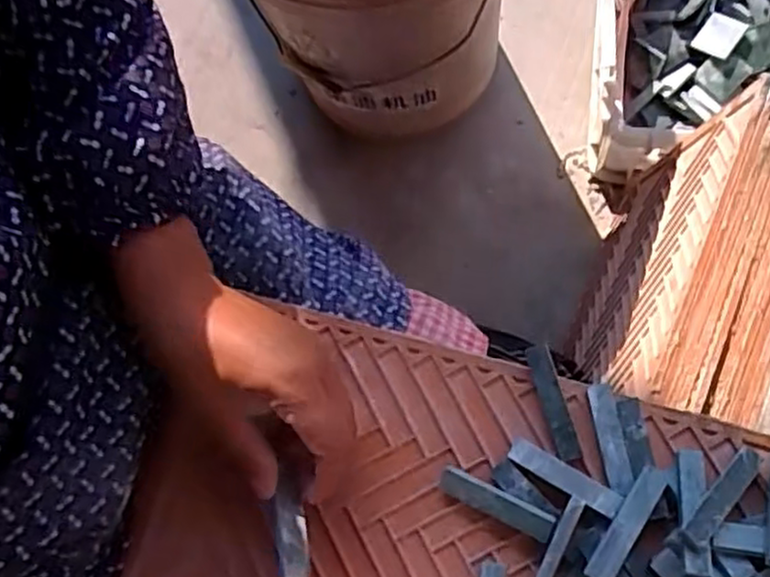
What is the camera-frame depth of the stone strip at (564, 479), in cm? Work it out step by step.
Edge pixels: (510, 447), (618, 509)
True span across the line of sight ≈ 6.4 cm
Apparent span = √((618 − 510)² + (509 − 447)²) = 125 px
Focal length ≈ 710 px
Depth = focal length × true span / apparent span = 710 × 6.4 / 125 = 36.4 cm
